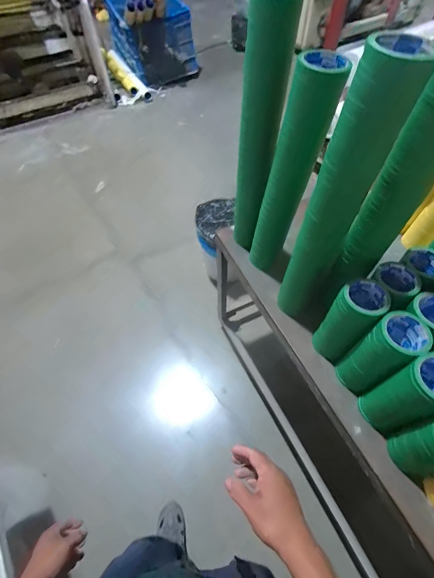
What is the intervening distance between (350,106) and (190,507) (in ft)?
4.526

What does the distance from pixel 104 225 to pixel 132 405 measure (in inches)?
47.27

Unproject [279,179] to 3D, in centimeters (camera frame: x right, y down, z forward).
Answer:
(15.3, -26.6, 73.8)

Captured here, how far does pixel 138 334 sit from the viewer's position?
1.749 metres

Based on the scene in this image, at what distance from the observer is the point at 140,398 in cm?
151.5

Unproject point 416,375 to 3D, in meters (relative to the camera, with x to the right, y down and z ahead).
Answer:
(0.365, 0.159, 0.553)

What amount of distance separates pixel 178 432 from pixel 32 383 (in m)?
0.823

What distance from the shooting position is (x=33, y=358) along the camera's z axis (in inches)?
63.91

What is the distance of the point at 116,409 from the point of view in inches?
58.36

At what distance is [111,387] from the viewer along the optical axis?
1.568 meters

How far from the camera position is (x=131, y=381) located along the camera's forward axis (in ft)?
5.201

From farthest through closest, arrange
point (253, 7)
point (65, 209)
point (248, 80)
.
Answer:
point (65, 209) → point (248, 80) → point (253, 7)

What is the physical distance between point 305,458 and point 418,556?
43.4cm

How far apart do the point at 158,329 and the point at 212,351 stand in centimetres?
35.5

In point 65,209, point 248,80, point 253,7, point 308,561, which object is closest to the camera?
point 308,561

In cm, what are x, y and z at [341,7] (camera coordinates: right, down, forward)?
(76.8, -173.8, 187.1)

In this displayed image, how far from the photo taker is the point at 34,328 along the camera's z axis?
168.6 centimetres

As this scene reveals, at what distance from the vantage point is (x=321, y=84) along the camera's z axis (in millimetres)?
551

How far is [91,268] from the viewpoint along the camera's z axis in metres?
1.827

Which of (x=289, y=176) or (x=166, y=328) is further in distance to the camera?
(x=166, y=328)

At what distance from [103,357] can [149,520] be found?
0.819 m

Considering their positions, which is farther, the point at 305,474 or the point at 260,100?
the point at 305,474

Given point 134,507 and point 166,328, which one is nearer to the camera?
point 134,507
